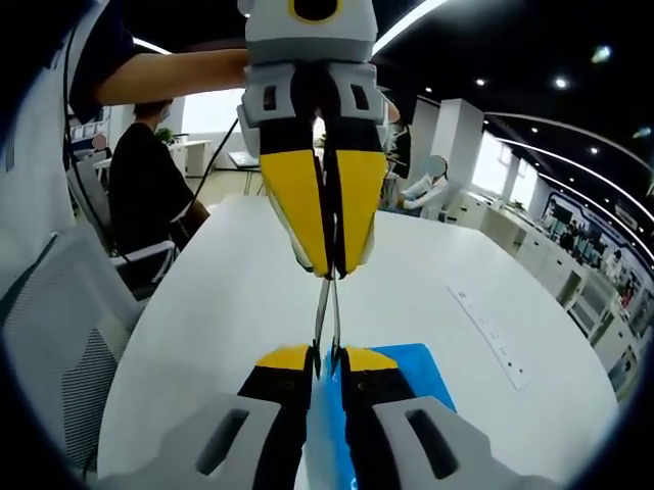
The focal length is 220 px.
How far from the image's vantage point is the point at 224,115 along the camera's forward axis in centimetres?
345.4

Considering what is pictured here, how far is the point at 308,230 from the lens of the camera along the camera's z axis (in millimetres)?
72

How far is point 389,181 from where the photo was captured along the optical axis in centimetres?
226.8

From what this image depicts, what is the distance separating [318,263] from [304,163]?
0.122ft

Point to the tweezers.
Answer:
(322, 309)

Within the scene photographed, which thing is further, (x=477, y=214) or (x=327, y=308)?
(x=477, y=214)

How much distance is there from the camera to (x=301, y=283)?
14.33 inches

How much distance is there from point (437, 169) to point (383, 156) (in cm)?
233.8

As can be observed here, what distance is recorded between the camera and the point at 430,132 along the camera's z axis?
3.838m

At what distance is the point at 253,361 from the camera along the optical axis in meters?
0.219

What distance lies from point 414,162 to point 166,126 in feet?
18.199

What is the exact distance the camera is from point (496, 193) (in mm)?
4079

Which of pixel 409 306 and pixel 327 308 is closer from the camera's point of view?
pixel 327 308

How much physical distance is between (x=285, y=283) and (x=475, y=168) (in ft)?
16.932

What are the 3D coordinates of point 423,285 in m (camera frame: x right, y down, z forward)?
(0.200, 0.074, 0.421)

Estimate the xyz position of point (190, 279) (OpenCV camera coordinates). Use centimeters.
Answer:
(-23.1, 4.9, 30.7)

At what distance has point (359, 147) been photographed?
0.263 feet

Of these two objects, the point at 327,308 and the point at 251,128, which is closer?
the point at 251,128
